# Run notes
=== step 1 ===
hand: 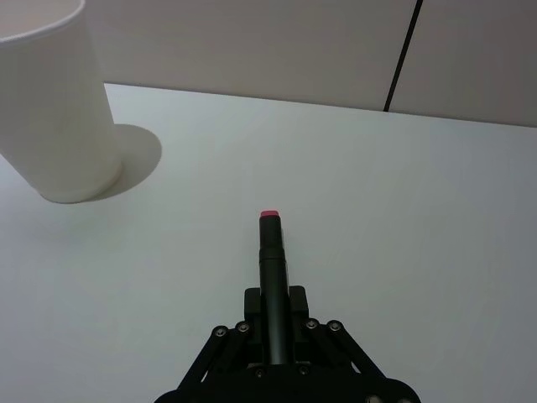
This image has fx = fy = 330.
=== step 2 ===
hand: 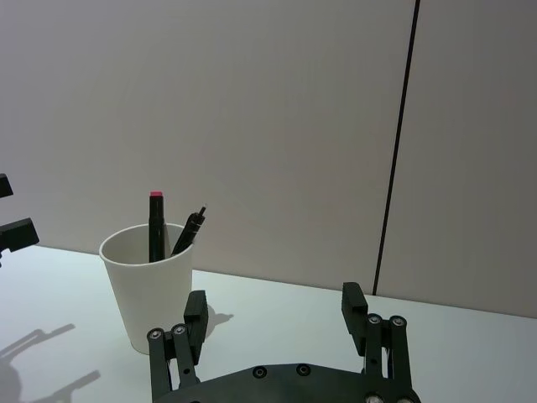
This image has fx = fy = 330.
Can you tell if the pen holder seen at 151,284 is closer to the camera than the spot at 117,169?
yes
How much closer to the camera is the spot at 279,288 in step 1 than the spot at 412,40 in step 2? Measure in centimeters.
17.1 centimetres
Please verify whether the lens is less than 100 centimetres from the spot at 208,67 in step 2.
yes
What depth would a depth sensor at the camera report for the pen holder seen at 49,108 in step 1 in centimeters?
17.6 centimetres
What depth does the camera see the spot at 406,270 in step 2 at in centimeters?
41.9 centimetres
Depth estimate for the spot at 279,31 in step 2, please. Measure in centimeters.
35.7 centimetres
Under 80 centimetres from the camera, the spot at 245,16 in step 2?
yes
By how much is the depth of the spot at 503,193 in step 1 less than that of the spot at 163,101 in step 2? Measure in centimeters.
15.4 centimetres
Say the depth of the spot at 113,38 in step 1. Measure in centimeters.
31.6 centimetres
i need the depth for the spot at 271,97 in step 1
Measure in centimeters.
33.5 centimetres
